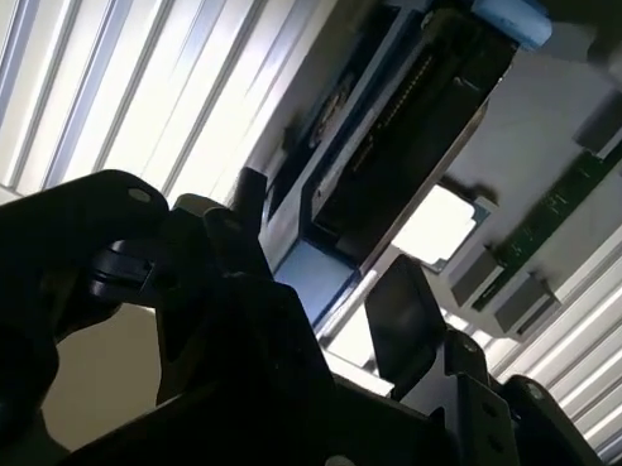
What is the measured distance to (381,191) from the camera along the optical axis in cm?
13.2

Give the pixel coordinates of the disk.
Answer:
[410,120]

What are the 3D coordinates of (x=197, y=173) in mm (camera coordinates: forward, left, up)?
(291, 65, 34)

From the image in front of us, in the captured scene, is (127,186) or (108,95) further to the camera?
(108,95)

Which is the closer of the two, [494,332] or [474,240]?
[474,240]

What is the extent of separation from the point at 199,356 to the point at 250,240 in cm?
3.2

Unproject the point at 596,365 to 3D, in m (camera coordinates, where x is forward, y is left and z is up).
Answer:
(0.346, -0.200, -0.093)

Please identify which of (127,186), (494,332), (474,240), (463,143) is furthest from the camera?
(494,332)

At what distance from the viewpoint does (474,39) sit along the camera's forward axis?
115 mm

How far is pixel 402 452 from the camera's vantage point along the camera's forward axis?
2.99 inches

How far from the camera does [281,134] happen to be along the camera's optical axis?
0.905 feet

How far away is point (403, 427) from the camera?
0.082 metres

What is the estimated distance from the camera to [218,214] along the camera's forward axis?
11.8 cm

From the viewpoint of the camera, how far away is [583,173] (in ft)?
0.872

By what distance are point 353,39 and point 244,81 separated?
6.1cm

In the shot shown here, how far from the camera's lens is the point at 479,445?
0.261 feet

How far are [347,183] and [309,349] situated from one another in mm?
59

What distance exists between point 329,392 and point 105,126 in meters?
0.250
